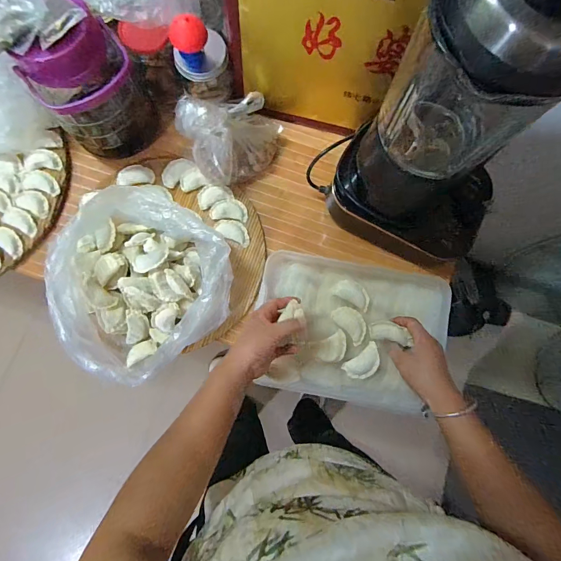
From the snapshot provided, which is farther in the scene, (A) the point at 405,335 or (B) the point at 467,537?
(A) the point at 405,335

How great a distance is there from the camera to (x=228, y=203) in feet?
2.040

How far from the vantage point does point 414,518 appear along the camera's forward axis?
0.271 m

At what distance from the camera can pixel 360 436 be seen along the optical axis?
50.00 inches

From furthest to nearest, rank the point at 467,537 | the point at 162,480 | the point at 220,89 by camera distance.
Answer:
1. the point at 220,89
2. the point at 162,480
3. the point at 467,537

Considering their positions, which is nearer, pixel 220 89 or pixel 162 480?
pixel 162 480

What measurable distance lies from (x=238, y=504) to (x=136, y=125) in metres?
0.618

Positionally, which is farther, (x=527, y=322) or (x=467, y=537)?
(x=527, y=322)

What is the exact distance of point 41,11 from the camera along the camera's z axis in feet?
1.334

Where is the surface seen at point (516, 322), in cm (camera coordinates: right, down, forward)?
(80.2, 14.2, 117.7)

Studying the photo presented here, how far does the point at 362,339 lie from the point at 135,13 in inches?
22.44

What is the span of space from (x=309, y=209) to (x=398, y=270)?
0.648 feet

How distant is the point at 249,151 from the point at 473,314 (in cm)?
97.3

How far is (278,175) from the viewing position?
26.10 inches

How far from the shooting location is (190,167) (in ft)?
2.071

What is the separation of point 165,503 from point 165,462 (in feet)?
0.120

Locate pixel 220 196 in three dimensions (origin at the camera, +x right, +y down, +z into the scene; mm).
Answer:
(-111, -156, 629)

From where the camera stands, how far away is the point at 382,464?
4.057 ft

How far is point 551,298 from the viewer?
102.0 centimetres

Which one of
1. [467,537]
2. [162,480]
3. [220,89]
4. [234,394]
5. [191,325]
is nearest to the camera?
[467,537]

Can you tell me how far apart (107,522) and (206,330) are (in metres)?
0.271

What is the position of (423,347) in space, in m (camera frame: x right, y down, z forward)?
(0.199, 0.092, 0.482)

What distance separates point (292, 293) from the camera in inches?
23.48
